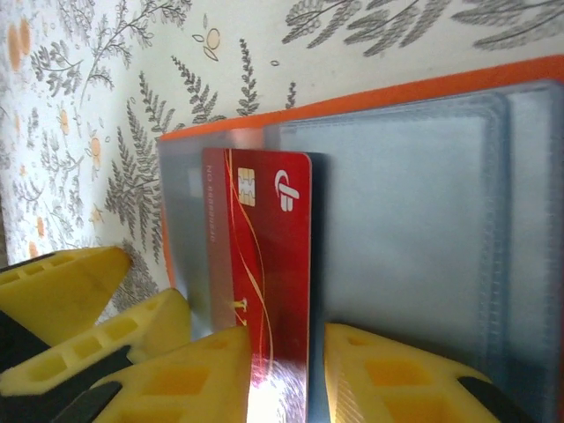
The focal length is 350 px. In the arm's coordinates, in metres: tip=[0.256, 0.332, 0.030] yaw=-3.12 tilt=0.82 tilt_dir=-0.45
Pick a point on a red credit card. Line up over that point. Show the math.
Red credit card: pixel (265, 239)
Spot straight below the gripper: (302, 335)
Gap right in the picture ≈ -0.012 m
Gap up in the picture ≈ 0.026 m
Picture right, in the arm's axes = (cos(yaw), sin(yaw)) = (cos(-3.12), sin(-3.12)) = (-1.000, -0.022)
Picture up, in the arm's axes = (-sin(yaw), cos(yaw)) = (0.022, -1.000)
Move = gap right × picture right + gap up × picture up = -0.012 × (-1.000, -0.022) + 0.026 × (0.022, -1.000) = (0.013, -0.026) m
Target = tip + move = (0.256, 0.332) + (0.013, -0.026) = (0.269, 0.306) m
Distance to move = √(0.013² + (-0.026)²) = 0.029 m
Already lined up (within 0.02 m)? 0.029 ≥ 0.02, so no
